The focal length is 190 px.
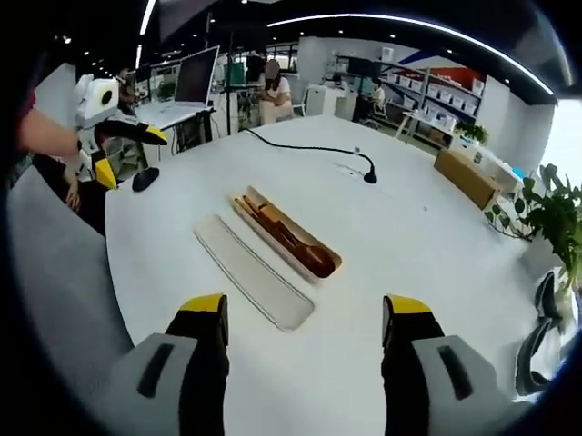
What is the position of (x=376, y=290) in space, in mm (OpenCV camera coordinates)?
(108, 113, 246)

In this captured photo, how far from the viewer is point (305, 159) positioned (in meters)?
0.537

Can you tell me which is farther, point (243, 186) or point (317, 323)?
point (243, 186)

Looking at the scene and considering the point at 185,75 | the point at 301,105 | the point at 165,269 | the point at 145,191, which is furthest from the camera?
the point at 301,105

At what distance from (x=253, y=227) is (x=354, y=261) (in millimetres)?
174

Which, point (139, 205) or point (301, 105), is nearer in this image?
point (139, 205)

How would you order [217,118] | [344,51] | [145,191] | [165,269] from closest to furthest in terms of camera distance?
[165,269]
[145,191]
[217,118]
[344,51]

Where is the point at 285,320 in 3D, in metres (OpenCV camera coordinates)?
(-0.019, 0.132, 0.207)

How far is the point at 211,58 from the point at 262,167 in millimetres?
497

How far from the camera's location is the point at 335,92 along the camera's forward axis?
10.758ft

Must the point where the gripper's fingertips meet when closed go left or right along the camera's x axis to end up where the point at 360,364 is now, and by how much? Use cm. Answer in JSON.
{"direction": "right", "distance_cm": 5.9}

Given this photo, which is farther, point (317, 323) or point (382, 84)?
point (382, 84)

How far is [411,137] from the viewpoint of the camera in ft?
13.199

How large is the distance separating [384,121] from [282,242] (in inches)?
218.73

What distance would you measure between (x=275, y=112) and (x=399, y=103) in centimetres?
438.2

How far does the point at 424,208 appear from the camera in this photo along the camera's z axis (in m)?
0.413

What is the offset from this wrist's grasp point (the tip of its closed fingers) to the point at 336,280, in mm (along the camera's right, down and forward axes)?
(38, 42, 130)

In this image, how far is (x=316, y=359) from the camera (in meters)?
0.171

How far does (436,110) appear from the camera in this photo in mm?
3706

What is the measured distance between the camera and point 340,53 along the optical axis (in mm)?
4300

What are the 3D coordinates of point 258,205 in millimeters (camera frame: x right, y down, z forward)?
(-79, -11, 353)

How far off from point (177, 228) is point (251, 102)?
110.74 inches

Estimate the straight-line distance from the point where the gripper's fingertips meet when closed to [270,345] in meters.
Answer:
0.122

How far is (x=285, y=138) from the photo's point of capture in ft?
2.173

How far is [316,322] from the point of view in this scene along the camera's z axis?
8.22 inches

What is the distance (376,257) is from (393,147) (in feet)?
2.069

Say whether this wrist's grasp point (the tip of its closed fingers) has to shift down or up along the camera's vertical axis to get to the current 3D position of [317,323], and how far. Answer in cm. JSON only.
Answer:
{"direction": "down", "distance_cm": 8.2}
